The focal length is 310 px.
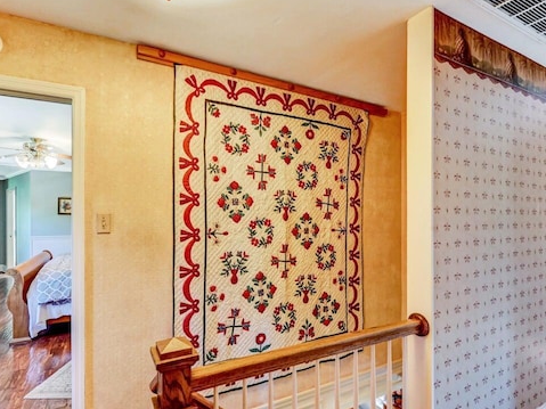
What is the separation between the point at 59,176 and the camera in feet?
19.1

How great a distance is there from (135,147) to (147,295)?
33.2 inches

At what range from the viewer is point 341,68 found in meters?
2.11

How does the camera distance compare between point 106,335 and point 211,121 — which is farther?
point 211,121

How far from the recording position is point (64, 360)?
2.80 m

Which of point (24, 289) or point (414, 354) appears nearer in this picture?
point (414, 354)

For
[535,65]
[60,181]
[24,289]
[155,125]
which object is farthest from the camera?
[60,181]

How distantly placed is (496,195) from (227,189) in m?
1.53

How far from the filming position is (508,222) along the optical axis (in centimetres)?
185

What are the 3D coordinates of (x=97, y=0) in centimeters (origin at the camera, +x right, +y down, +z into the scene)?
(-79, -91, 136)

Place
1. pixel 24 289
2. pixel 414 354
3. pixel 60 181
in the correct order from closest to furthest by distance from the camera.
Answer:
pixel 414 354 < pixel 24 289 < pixel 60 181

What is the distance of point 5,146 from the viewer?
408 centimetres

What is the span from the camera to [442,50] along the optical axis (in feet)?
5.18

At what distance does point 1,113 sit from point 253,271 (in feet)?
9.52

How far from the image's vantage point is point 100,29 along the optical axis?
1570 mm

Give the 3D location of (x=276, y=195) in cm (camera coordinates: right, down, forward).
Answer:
(2, -6, 218)

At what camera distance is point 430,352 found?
1.45 m

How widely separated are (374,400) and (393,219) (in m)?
1.72

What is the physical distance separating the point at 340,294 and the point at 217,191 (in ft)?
4.25

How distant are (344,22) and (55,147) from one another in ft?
14.4

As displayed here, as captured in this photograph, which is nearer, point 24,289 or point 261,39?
point 261,39

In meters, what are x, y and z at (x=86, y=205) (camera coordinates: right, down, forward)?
(-0.98, 0.01, 1.55)

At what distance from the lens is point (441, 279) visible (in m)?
1.50
